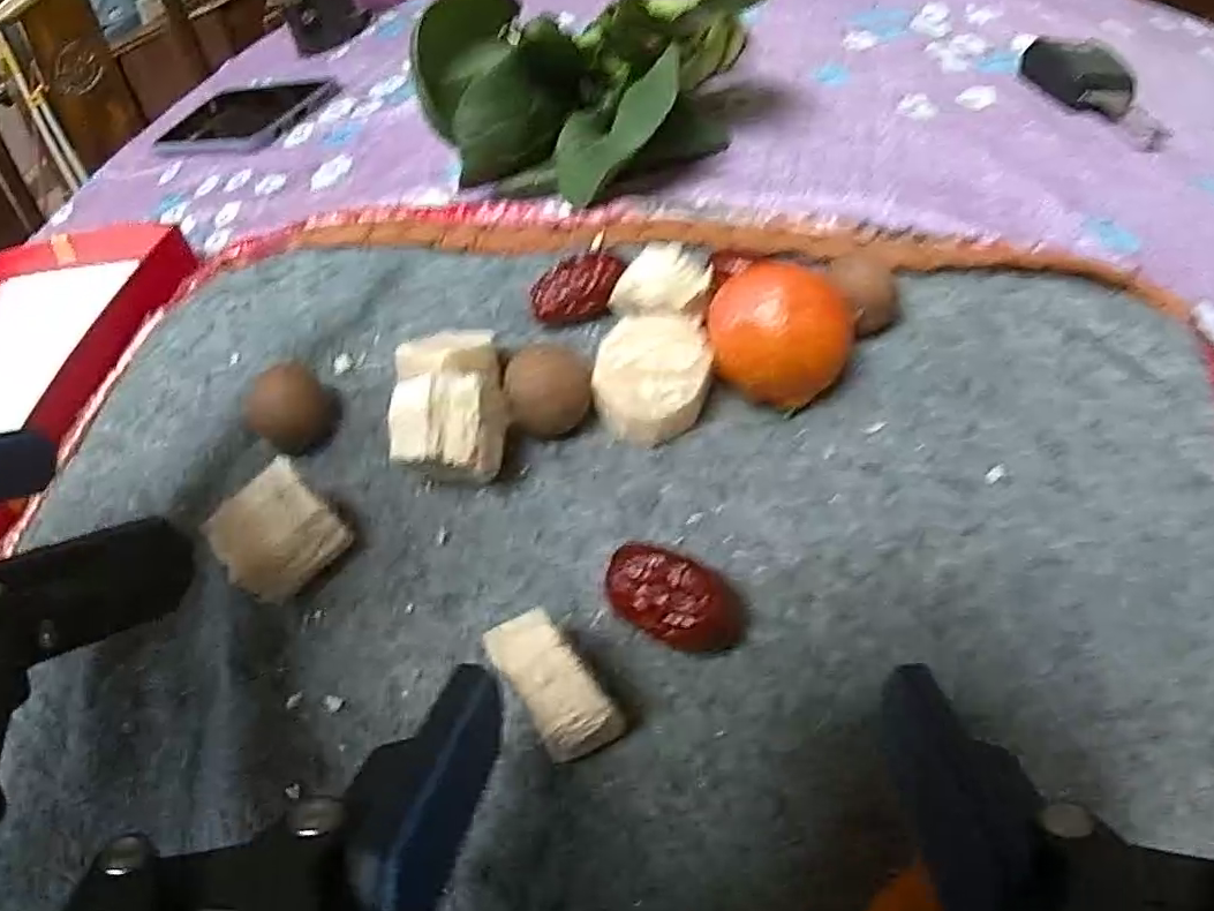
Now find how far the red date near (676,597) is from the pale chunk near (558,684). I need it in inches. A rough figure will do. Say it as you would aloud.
One inch

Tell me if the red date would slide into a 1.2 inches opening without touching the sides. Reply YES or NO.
YES

